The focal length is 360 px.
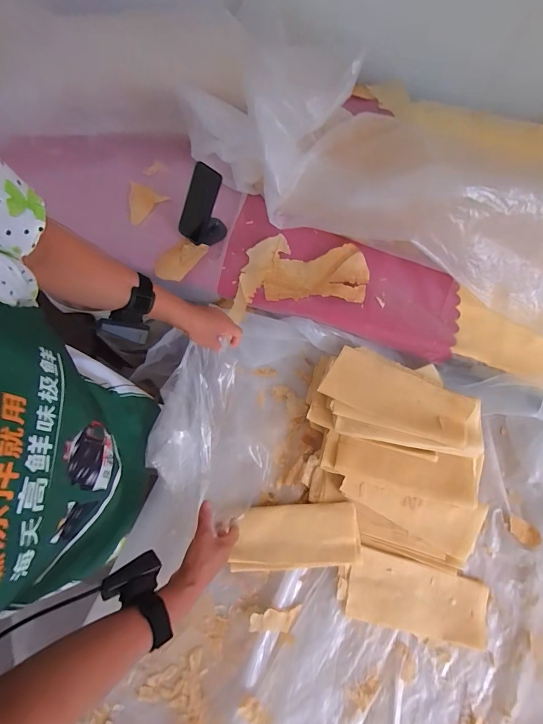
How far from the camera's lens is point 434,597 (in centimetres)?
68.1

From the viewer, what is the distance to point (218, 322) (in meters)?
0.621

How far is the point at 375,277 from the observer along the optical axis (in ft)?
2.661

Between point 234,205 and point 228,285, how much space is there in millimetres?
249

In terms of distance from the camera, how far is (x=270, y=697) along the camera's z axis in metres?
0.629

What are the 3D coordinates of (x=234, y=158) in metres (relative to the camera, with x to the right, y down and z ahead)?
(-0.087, -0.476, 0.847)

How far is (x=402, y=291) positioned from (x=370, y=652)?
2.301ft

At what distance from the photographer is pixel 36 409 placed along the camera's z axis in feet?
0.888

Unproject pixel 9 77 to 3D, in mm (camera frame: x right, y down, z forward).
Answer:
(-678, -737, 941)

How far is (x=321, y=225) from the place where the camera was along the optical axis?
0.847 meters

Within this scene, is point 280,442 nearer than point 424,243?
No

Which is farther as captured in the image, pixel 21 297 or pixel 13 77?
pixel 13 77

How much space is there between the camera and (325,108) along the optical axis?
0.722 metres

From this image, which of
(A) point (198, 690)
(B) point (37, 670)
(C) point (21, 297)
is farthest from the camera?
(A) point (198, 690)

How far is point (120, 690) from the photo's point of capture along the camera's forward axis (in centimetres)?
65.8

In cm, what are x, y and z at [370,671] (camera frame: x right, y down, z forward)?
(17.4, 54.7, 64.1)

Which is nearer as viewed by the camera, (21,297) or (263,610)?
(21,297)

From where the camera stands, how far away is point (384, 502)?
71.9 cm

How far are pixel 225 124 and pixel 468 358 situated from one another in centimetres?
71.2

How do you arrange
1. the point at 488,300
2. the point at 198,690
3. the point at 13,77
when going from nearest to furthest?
1. the point at 198,690
2. the point at 488,300
3. the point at 13,77

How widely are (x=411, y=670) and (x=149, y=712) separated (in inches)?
18.54

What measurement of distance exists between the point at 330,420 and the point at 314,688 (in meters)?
0.470

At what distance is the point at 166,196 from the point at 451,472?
938 mm
